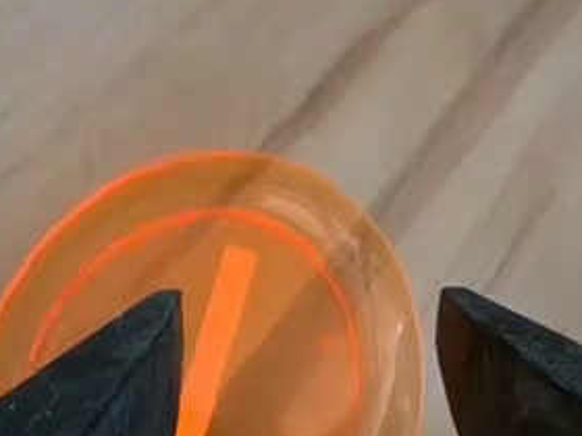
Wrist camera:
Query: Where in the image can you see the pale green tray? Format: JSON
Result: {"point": null}
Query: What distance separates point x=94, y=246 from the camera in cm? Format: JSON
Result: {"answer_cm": 18.5}
